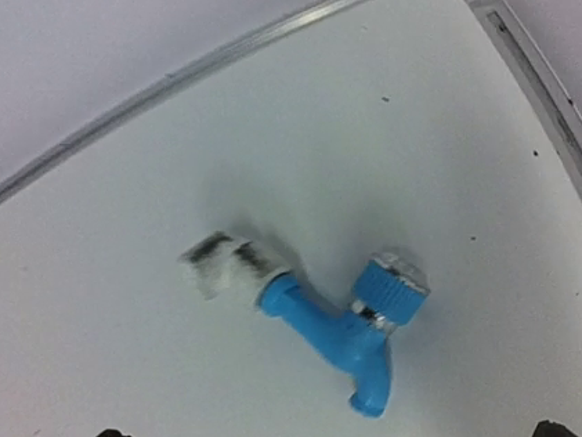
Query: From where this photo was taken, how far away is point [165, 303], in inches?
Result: ~14.0 in
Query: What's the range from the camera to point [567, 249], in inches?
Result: ~9.9 in
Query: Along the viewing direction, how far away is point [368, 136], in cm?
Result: ~33.4 cm
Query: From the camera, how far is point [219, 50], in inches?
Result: ~17.3 in
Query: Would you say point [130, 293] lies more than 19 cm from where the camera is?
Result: yes
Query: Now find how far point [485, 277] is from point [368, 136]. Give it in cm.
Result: ~13.1 cm
